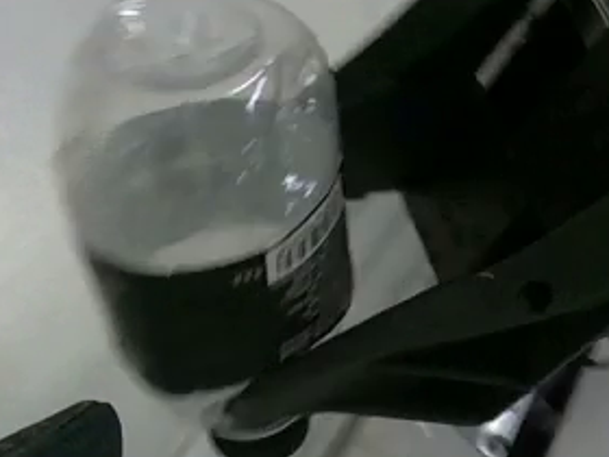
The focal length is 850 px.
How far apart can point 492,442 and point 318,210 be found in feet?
1.155

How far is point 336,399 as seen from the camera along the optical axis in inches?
8.71

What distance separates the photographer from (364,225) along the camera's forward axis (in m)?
0.517

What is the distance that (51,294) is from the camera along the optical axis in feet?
1.319

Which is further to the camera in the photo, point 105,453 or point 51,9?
point 51,9

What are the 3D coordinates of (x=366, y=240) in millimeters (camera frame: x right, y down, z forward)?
(38, 8, 514)

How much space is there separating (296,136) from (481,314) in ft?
0.196

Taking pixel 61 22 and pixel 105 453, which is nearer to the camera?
pixel 105 453

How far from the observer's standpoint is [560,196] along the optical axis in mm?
218

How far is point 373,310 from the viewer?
498 millimetres

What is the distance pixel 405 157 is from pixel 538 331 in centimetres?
7.7

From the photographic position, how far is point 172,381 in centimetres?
21.9

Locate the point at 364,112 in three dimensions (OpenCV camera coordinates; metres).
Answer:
(0.017, -0.032, 0.240)

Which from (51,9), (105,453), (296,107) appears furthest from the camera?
(51,9)

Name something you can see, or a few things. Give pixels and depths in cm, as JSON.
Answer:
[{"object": "bottle", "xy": [207, 246], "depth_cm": 19.3}]

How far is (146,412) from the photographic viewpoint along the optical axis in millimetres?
406

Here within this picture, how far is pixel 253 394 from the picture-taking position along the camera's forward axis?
22.0 centimetres

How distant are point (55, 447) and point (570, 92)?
15.1 centimetres
